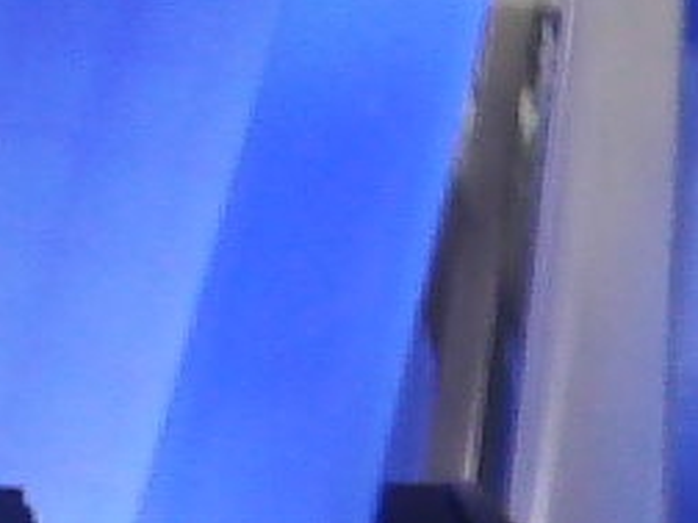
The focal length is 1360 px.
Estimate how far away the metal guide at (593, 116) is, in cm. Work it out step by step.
Physical size ≈ 3.7 cm
Opposite edges: (545, 115), (678, 120)
Size in the image = √((678 − 545)² + (120 − 115)²) = 133 px
Depth = focal length × physical size / size in the image = 1360 × 3.7 / 133 = 37.8 cm
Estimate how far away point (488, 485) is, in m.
0.33
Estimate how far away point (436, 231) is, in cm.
15.4
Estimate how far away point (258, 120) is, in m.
0.15
